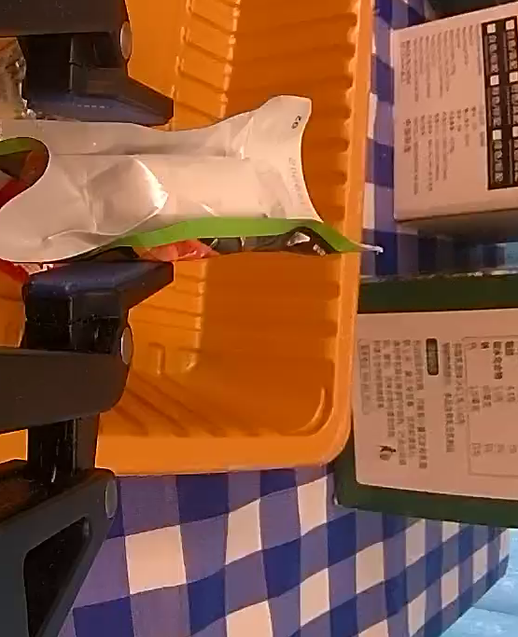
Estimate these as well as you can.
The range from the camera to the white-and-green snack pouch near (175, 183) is 138 mm.
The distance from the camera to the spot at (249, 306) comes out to 295 mm.
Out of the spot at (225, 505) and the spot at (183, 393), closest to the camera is the spot at (183, 393).
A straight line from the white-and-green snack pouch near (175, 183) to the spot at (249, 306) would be 159 mm long.
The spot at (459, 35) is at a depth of 404 mm.
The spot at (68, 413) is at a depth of 83 mm.
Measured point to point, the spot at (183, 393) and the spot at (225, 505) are 74 mm apart.
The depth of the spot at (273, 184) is 156 mm.
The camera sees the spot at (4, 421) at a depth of 70 mm.
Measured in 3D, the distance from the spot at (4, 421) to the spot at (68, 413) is 14 mm.
